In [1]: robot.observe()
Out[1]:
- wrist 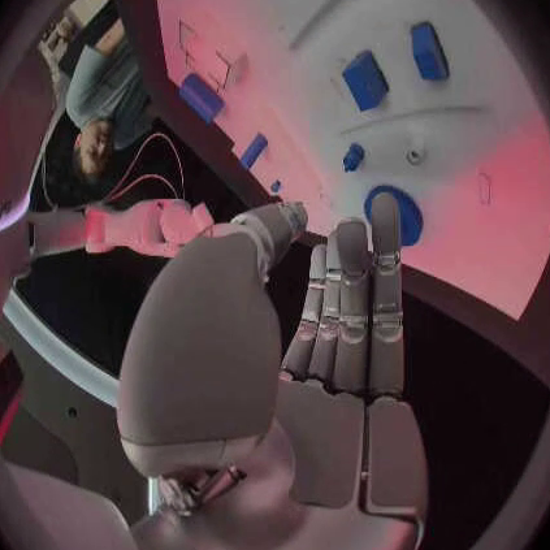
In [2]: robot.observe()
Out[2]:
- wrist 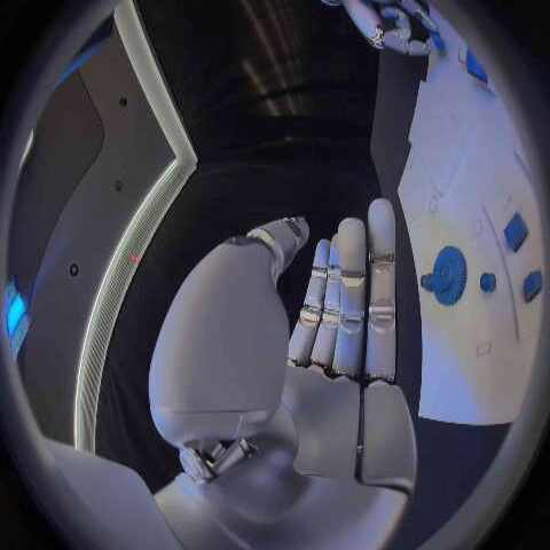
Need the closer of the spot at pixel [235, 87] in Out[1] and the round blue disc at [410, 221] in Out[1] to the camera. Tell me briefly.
the round blue disc at [410, 221] in Out[1]
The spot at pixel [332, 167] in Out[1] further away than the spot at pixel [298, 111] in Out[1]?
yes
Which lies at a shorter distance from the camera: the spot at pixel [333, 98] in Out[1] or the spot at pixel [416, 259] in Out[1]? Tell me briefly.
That would be the spot at pixel [333, 98] in Out[1].
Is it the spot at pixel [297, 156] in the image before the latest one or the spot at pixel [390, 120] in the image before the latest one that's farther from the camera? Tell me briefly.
I think the spot at pixel [297, 156] in the image before the latest one.
